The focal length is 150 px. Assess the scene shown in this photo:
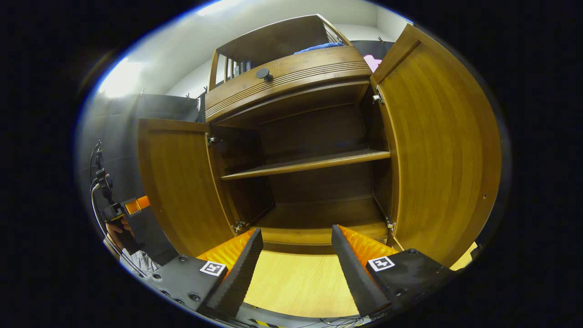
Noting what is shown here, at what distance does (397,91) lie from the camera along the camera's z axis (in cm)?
17.6

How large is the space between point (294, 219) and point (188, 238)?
1.488 ft

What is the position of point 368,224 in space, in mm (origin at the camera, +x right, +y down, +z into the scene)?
(275, 233, 435)

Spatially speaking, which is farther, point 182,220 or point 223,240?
point 223,240

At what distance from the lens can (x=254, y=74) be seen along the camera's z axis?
360mm

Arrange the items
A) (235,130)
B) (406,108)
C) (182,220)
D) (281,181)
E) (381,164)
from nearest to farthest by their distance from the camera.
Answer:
1. (406,108)
2. (182,220)
3. (381,164)
4. (235,130)
5. (281,181)

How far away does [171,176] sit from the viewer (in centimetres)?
30.2

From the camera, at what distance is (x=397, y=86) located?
16.7 cm

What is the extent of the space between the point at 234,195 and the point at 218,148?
212 millimetres

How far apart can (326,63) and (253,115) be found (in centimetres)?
31.6

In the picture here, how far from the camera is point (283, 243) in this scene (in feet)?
1.512

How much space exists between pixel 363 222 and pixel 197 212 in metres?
0.574

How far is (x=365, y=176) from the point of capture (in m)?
0.650

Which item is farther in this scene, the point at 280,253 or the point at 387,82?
the point at 280,253

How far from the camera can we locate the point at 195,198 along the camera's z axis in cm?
36.2

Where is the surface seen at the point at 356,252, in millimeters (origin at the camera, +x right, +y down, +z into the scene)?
(49, 75, 86)

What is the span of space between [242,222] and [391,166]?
56.6cm

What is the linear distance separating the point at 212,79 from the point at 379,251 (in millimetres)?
777

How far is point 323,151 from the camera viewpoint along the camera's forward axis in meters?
0.660

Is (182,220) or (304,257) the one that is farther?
(304,257)

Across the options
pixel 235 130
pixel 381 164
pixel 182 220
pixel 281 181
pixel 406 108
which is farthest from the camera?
pixel 281 181

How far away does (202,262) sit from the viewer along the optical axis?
6.4cm

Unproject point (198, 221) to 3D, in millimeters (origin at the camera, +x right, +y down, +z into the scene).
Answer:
(-291, 190, 352)
